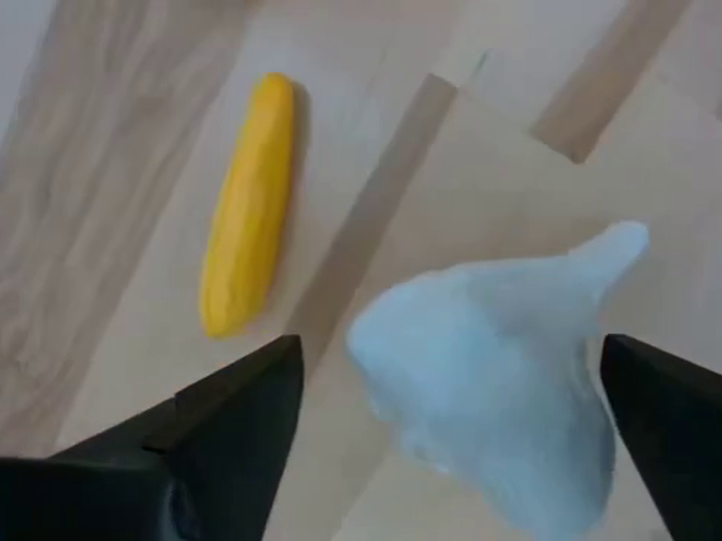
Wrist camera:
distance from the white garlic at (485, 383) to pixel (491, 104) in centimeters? Measured in 3D, the distance from the white garlic at (485, 383) to pixel (491, 104) is 6.9 centimetres.
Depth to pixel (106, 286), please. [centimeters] Measured from the camera, pixel (106, 286) is 14.3 centimetres away.
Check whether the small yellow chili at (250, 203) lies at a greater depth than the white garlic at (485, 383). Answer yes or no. yes
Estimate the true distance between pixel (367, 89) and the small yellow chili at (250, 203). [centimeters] The direct distance between pixel (367, 89) and the small yellow chili at (250, 203) works out to 4.0 centimetres.
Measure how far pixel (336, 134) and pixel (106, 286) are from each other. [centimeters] Straight-line distance, pixel (336, 134) to pixel (106, 286): 7.8 centimetres.
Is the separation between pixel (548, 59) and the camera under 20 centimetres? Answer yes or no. yes
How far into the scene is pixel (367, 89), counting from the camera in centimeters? As far as I can tell, pixel (367, 89) is 11.9 centimetres from the camera.
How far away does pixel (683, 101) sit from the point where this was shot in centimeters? The camera is separated from pixel (683, 101) by 10.7 centimetres.
